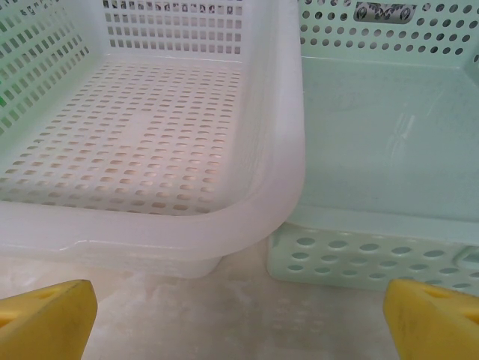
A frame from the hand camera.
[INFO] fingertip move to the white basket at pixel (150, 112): Left 9.0cm, then up 0.7cm, then forward 23.0cm
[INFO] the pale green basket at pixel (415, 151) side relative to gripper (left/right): Right
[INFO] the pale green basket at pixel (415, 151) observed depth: 26.8cm
